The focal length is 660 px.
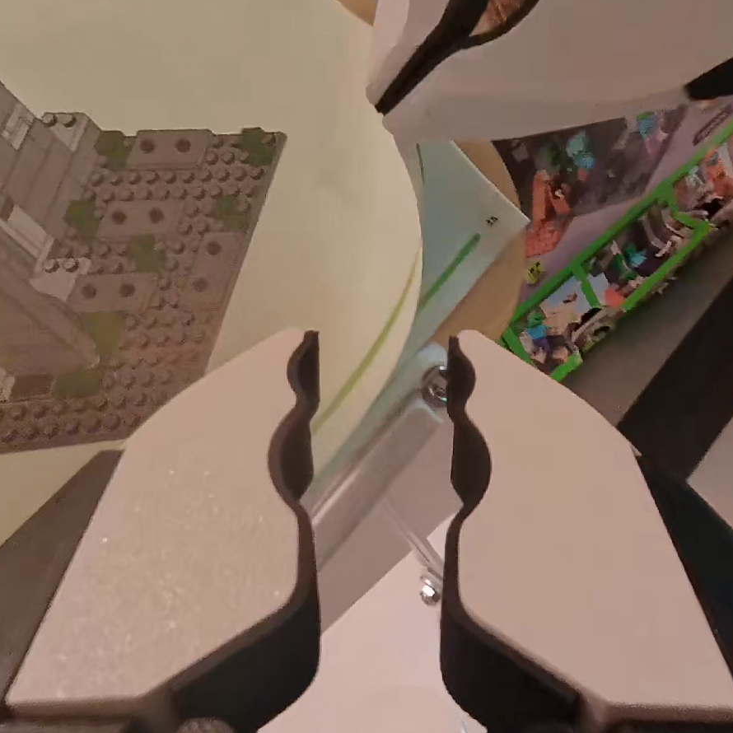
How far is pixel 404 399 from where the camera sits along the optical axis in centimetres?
17.7

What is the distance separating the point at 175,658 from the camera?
2.57 inches

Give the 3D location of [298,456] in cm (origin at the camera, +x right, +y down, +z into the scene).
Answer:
(-1.1, 1.4, 10.4)

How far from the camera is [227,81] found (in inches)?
6.86

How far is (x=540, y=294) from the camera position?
35.9 cm

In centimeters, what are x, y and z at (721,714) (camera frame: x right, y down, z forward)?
(3.3, 3.3, 6.0)

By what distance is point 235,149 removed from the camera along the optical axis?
0.571 feet

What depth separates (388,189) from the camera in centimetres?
18.9

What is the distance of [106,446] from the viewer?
0.159 m

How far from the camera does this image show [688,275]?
1.282 feet

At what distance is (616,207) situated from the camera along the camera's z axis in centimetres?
35.8
